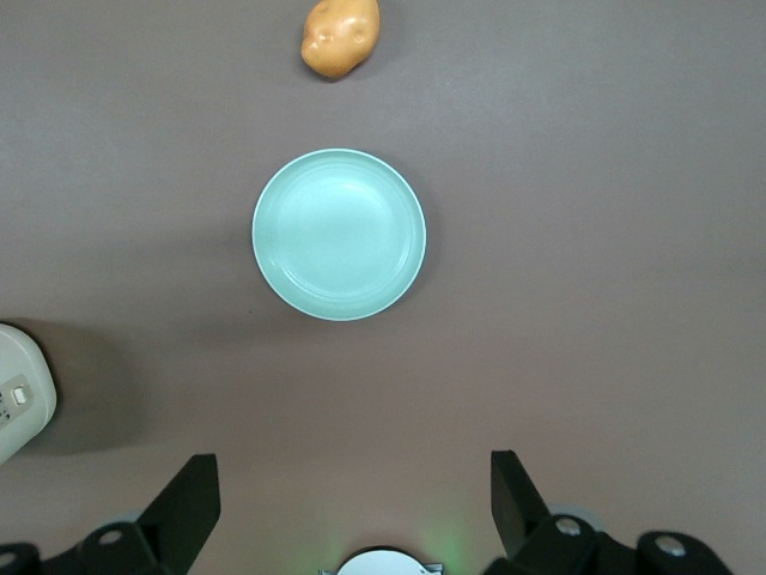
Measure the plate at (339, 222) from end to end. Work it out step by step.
Physical size ≈ 19.8 cm
Edges: (253, 234), (425, 234)
Apparent size = 425 - 253 = 172 px
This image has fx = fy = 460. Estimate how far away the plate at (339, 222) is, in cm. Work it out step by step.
Distance = focal length × physical size / apparent size = 460 × 19.8 / 172 = 53.0 cm
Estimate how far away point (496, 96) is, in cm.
51.2
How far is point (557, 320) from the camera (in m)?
0.587
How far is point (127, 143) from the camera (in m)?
0.520
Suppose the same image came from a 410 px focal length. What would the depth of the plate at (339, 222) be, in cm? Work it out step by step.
Distance = focal length × physical size / apparent size = 410 × 19.8 / 172 = 47.2 cm
